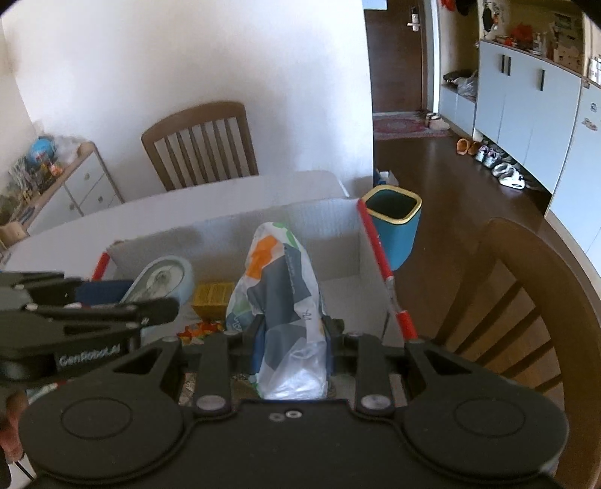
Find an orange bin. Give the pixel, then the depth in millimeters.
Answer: not visible
Give a pixel on a wooden chair, and its distance along the optical axis in millimeters.
Answer: (198, 144), 1079 millimeters
Answer this for the image: pixel (343, 169) closer to the camera than pixel (518, 269)?
Answer: no
